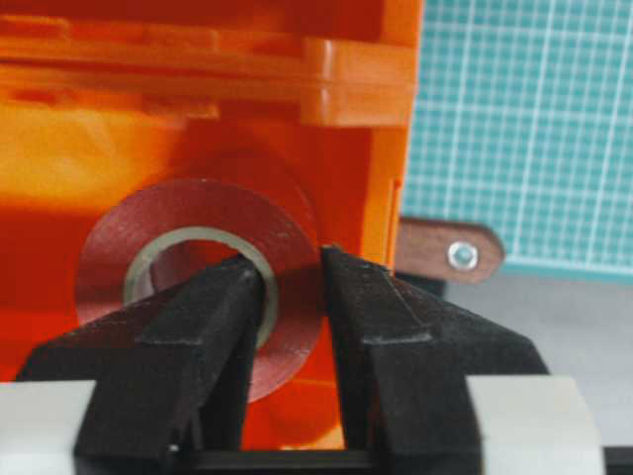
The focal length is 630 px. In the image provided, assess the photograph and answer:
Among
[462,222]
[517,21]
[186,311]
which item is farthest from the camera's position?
[517,21]

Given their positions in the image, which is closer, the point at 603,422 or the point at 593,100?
the point at 593,100

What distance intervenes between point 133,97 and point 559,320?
0.393m

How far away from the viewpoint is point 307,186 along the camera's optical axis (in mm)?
222

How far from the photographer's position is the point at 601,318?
45.4 centimetres

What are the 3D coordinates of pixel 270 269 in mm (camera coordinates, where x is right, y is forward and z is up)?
(-8, 141, -8)

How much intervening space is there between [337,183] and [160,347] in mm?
132

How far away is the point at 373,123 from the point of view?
0.162 m

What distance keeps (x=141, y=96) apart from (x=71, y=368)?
0.083 metres

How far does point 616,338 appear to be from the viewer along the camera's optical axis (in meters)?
0.455

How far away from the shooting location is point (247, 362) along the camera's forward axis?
14.0cm

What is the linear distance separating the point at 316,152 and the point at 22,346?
13.2 cm

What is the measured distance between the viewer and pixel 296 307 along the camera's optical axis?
5.65 inches

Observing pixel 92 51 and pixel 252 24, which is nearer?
pixel 92 51

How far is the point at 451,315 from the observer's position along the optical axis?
10.6 centimetres

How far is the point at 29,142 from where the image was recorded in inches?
9.11

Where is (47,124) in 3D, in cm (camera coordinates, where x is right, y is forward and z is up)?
(-9.3, 22.8, 4.0)

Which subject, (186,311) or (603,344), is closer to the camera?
(186,311)

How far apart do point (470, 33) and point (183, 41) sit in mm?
305

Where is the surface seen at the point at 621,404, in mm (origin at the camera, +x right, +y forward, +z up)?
(234, 461, -126)

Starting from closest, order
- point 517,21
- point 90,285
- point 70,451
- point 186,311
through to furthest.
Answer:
1. point 70,451
2. point 186,311
3. point 90,285
4. point 517,21

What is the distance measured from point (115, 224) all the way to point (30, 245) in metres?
0.122

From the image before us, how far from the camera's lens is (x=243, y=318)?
132 millimetres
